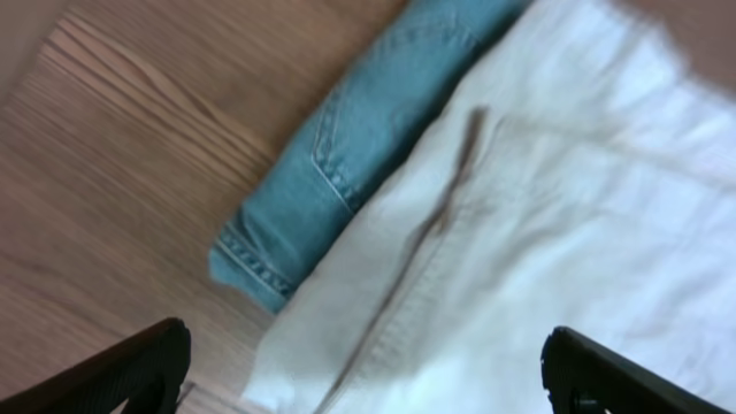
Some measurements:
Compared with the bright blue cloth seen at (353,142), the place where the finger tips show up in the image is lower.
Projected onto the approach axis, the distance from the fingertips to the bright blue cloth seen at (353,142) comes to 12 cm.
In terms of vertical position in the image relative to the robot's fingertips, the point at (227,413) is further down.
